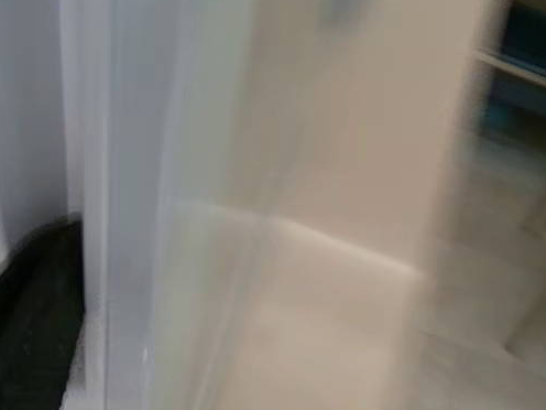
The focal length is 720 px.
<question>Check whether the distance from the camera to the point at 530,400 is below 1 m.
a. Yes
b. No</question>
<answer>b</answer>
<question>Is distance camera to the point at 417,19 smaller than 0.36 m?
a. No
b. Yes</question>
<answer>a</answer>
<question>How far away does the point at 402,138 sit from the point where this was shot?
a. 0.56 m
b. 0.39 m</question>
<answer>a</answer>
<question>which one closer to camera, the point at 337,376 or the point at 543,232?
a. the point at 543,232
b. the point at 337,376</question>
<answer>b</answer>
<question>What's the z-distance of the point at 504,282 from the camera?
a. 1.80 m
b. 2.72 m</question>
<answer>a</answer>
